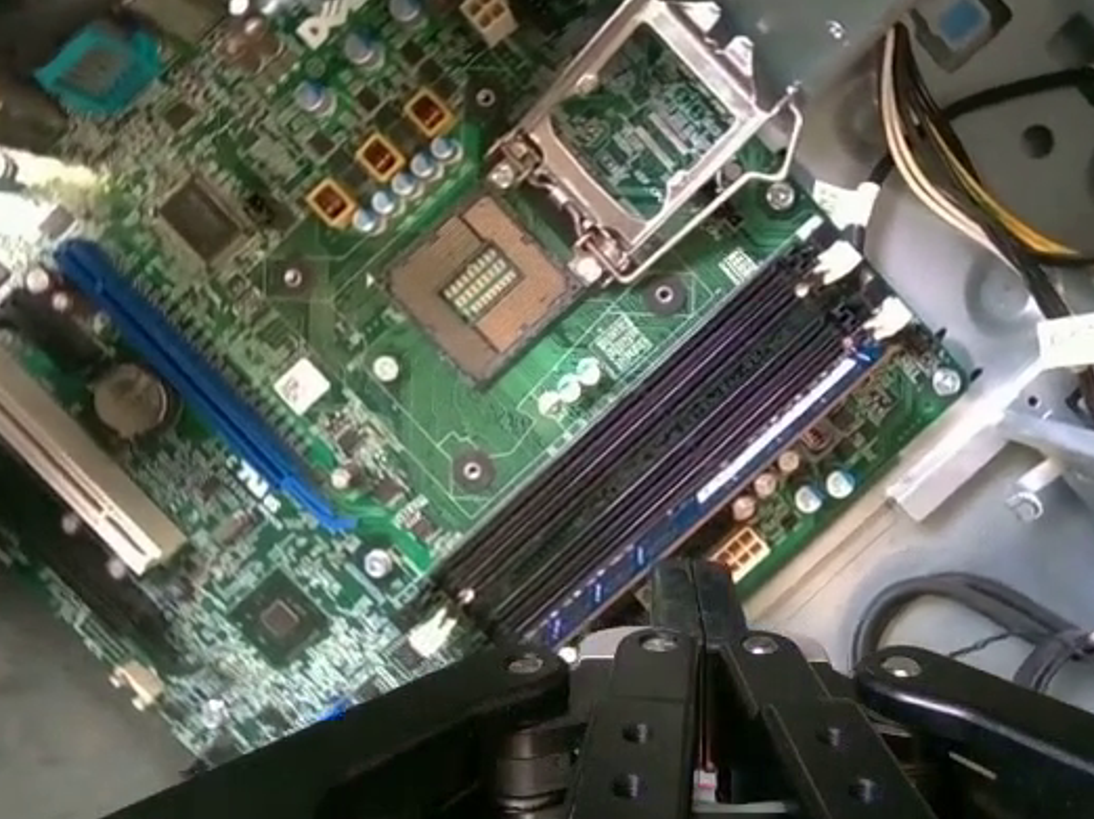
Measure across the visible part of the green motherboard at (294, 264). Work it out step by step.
Physical size ~ 16.0 cm
Edge pixels: (103, 115), (550, 464)
Size in the image = sqrt((550 - 103)**2 + (464 - 115)**2) = 567 px
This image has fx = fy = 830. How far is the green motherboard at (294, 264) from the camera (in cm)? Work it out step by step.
Distance from the camera = focal length * physical size / size in the image = 830 * 16.0 / 567 = 23.4 cm
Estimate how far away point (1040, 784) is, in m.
0.090
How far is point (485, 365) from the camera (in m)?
0.233
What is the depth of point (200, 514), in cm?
23.7
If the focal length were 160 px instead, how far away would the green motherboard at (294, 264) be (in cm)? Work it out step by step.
Distance from the camera = focal length * physical size / size in the image = 160 * 16.0 / 567 = 4.5 cm
